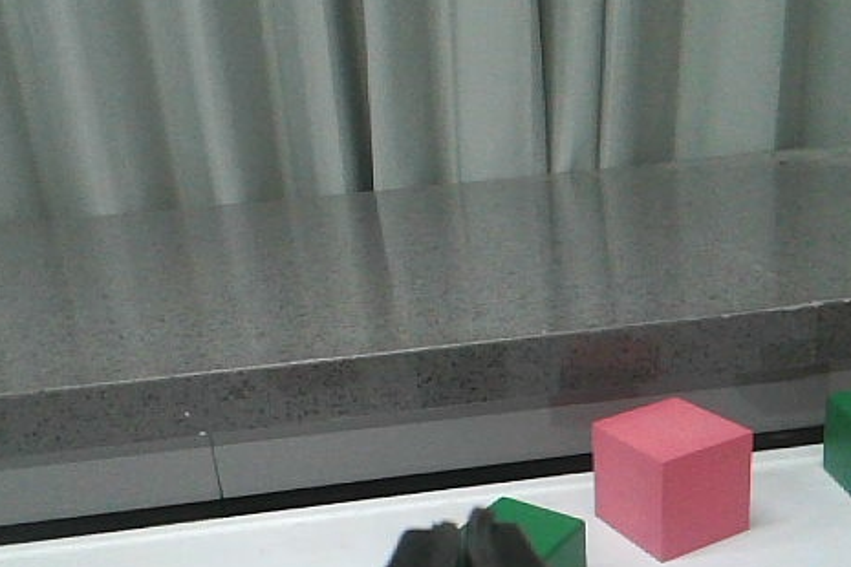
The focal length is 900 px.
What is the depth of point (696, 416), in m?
0.493
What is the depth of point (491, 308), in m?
0.593
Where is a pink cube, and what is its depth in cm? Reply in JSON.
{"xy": [670, 458], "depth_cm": 45.4}
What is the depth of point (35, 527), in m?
0.560
